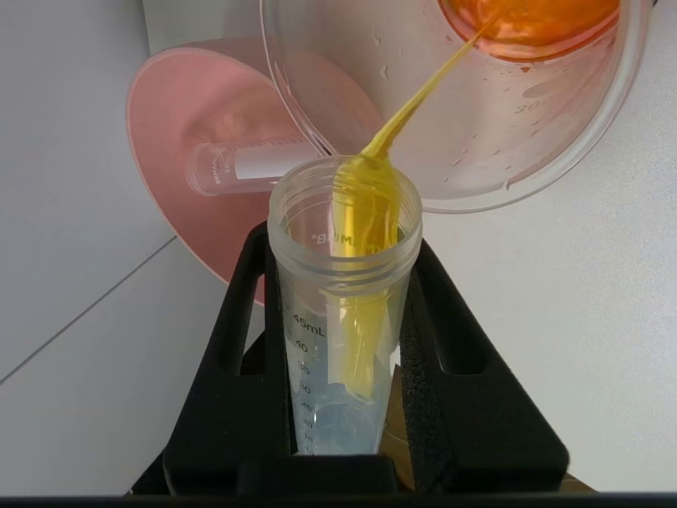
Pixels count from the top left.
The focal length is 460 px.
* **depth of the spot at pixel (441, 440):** 7.1 cm
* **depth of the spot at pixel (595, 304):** 24.6 cm
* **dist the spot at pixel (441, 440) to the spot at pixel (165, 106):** 21.9 cm
